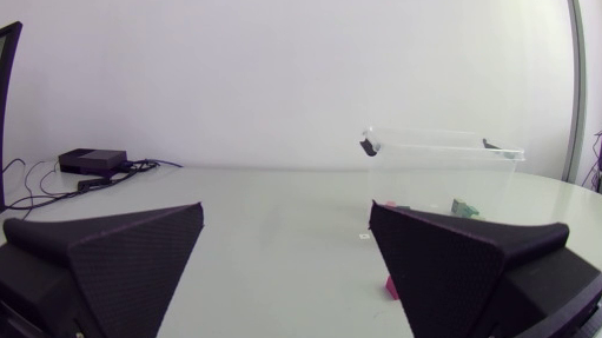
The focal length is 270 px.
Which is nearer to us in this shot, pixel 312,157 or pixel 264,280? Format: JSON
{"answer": "pixel 264,280"}
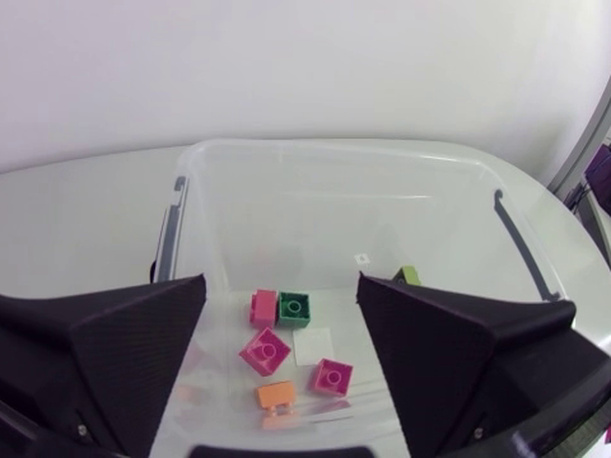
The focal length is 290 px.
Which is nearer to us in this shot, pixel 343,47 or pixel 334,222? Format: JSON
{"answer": "pixel 334,222"}
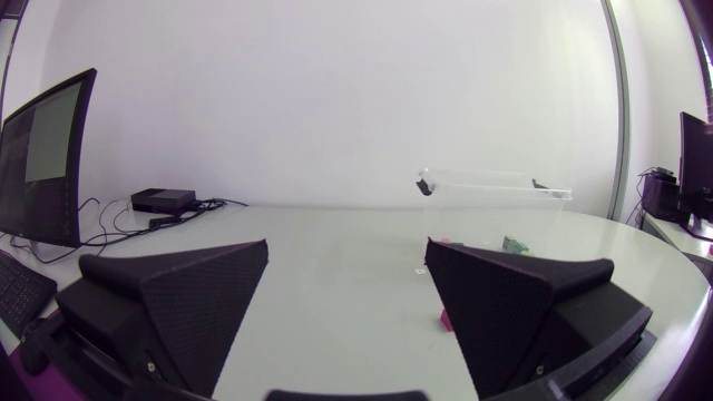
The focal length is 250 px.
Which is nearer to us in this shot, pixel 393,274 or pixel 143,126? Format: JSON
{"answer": "pixel 393,274"}
